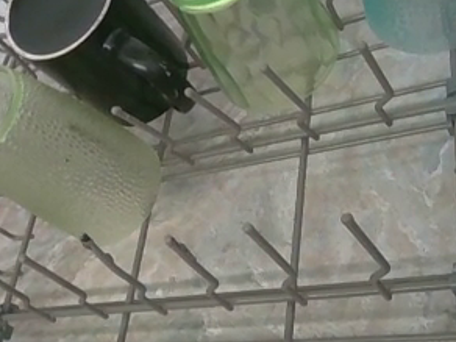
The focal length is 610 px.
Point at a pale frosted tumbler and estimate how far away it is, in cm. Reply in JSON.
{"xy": [47, 150], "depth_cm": 32.9}
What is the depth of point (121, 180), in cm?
37.0
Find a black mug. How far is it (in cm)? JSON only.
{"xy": [81, 25], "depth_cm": 35.7}
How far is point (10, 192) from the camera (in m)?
0.34
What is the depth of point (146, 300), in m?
0.35
